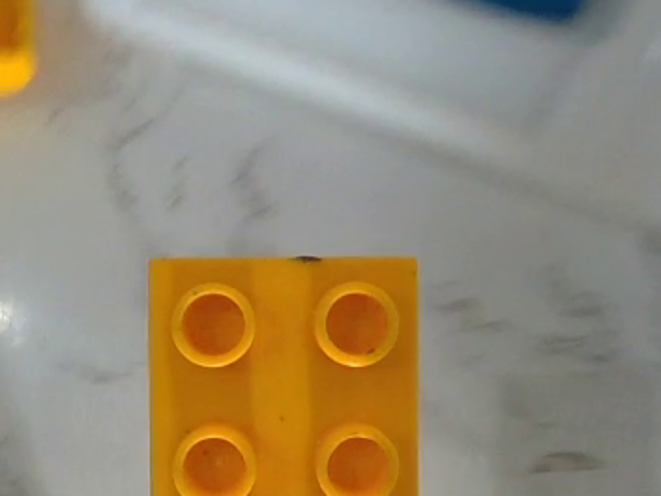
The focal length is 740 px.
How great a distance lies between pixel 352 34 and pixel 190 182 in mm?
61

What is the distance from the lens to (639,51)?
13.8 centimetres

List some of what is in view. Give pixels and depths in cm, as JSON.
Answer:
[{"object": "long yellow lego", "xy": [285, 489], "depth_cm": 8.0}]

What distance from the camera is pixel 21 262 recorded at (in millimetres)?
191

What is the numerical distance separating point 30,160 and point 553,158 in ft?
0.436

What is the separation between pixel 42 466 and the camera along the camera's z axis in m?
0.180

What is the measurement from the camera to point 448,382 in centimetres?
17.9

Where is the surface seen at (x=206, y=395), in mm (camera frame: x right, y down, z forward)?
(-14, 17, 80)

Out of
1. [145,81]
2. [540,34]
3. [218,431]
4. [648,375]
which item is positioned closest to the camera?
[218,431]

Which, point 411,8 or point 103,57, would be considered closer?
point 411,8

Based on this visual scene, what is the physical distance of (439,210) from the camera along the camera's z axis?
0.188 m

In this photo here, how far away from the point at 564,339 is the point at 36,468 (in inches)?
5.36

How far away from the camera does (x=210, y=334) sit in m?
0.081

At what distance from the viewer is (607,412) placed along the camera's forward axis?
176mm

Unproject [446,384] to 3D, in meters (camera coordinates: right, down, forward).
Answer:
(0.028, 0.033, 0.179)

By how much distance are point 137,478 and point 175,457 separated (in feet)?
0.362

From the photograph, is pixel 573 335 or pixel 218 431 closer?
pixel 218 431

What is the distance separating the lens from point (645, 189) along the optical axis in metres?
0.151
